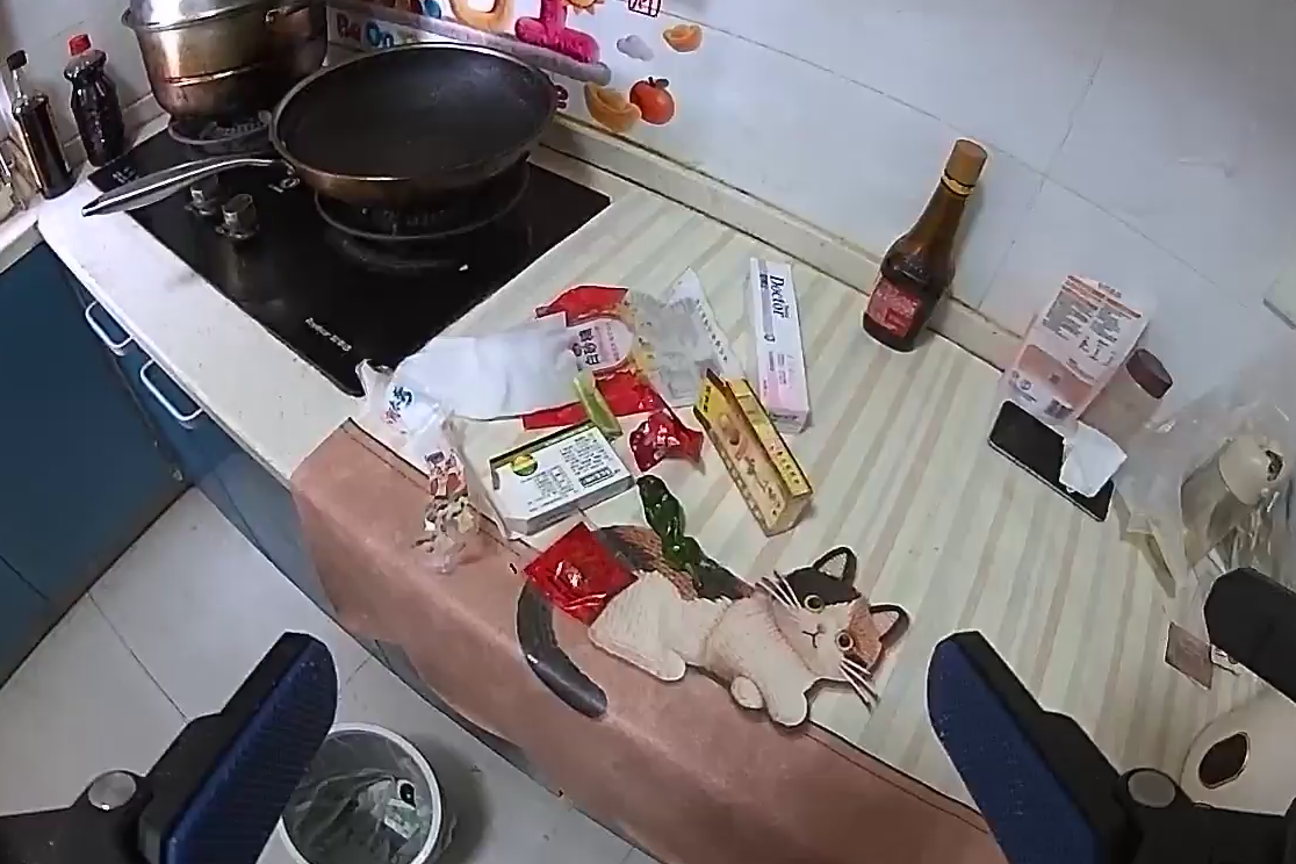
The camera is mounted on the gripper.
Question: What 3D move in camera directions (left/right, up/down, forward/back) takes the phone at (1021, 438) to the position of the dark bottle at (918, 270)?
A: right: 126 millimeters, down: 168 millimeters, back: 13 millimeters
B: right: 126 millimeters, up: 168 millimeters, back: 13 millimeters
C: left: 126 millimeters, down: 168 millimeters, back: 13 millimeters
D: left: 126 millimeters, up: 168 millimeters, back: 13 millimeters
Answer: D

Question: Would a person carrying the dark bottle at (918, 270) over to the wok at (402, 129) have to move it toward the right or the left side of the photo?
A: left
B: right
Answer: A

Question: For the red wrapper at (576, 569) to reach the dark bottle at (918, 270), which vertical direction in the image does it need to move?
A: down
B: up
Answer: B

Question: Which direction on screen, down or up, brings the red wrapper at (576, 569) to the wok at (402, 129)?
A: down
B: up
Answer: B

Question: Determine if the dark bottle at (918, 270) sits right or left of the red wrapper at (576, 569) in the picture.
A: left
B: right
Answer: B

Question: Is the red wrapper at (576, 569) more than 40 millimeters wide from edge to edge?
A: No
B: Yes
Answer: B

